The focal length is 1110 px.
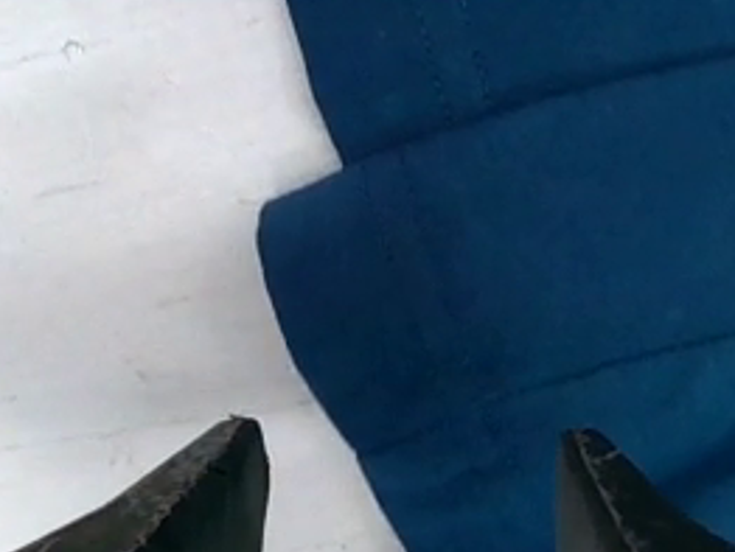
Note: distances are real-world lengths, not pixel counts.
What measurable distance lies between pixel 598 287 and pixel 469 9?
46 millimetres

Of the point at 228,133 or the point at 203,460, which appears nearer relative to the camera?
the point at 203,460

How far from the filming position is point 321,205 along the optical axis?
0.562ft

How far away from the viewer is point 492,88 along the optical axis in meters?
0.16

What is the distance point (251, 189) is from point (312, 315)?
2.2cm

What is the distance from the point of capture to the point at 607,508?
0.353 feet

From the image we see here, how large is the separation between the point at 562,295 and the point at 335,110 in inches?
1.77

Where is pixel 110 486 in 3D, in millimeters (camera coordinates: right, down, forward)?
(-47, 39, 206)

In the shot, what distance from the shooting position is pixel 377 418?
18.6cm

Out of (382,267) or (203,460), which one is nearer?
(203,460)

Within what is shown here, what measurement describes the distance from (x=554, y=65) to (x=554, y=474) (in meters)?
0.07

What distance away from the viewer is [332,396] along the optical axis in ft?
0.60

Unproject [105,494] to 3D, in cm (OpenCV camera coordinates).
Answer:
(-4.8, 4.1, 20.7)

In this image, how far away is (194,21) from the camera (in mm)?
166

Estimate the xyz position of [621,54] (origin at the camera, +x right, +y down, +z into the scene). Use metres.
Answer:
(0.037, -0.032, 0.159)

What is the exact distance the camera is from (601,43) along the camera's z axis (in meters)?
0.16

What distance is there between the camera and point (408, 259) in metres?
0.17

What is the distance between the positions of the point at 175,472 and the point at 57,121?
7.3 cm

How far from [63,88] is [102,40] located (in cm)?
1.0

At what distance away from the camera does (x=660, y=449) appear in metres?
0.18
